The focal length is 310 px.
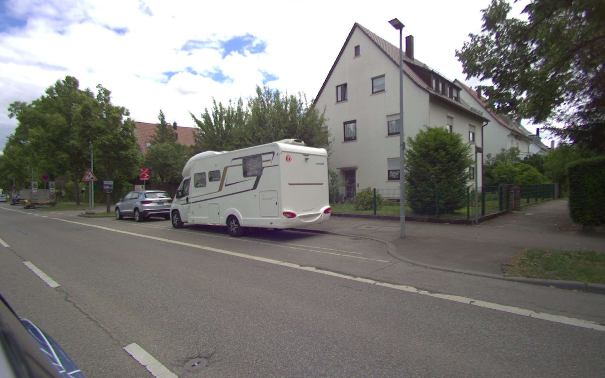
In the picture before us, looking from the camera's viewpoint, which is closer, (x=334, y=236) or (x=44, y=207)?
(x=334, y=236)

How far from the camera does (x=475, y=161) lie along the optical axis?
10.3 meters

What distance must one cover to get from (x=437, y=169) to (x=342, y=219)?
4132mm

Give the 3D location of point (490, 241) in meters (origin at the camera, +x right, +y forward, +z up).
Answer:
(4.81, 7.84, -1.29)

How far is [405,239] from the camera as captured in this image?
28.7ft

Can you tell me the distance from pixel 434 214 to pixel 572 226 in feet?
12.9

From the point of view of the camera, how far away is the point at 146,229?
1296 cm

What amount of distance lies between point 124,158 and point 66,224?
19.5 ft

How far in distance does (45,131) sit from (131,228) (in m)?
24.7

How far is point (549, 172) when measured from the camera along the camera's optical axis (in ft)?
89.1

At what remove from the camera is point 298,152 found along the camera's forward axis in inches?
366

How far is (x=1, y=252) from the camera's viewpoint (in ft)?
26.9

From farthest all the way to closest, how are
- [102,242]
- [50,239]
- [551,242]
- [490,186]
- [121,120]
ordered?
[121,120], [490,186], [50,239], [102,242], [551,242]

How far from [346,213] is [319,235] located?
3.71 metres

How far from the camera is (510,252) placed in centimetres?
667

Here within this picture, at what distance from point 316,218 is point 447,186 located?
5282 millimetres

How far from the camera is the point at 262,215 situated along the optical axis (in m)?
9.25

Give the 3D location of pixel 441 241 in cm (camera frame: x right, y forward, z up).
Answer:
(367, 804, -133)

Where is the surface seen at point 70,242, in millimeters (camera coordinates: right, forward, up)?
(-7068, 9783, -1646)

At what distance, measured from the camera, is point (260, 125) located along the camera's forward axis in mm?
18329

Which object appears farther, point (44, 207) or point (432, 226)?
point (44, 207)

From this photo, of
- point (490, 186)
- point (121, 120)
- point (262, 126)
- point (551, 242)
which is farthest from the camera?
point (121, 120)

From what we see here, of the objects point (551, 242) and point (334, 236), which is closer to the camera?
point (551, 242)
